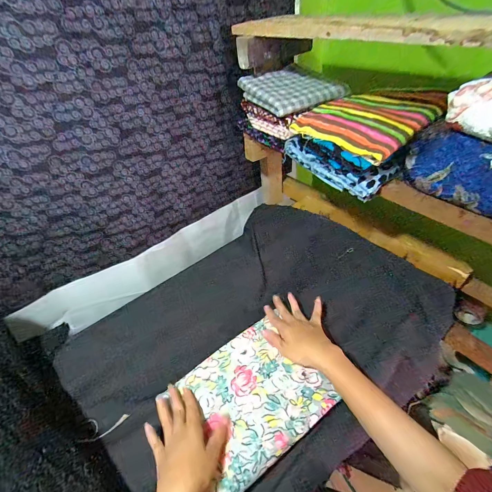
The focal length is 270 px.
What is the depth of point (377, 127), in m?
0.49
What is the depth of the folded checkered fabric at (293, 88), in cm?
60.1
